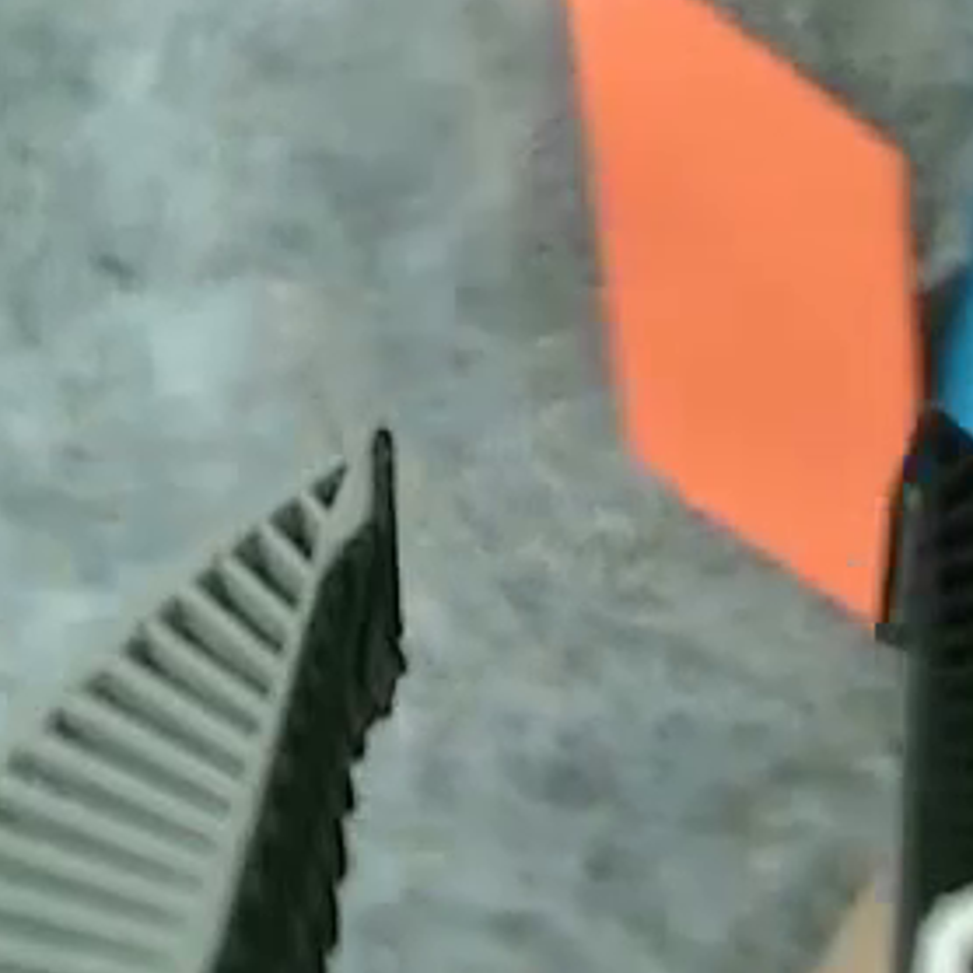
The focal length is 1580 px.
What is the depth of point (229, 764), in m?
0.090
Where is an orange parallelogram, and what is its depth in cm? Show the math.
Pixel: (750, 201)
Endpoints: (607, 279), (909, 238)
Apparent span = sqrt((909 - 607)^2 + (279 - 238)^2) = 305 px
Actual span ≈ 2.6 cm
Depth = focal length * actual span / apparent span = 1580 * 2.6 / 305 = 13.5 cm
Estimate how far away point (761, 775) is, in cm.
16.0
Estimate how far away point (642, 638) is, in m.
0.154
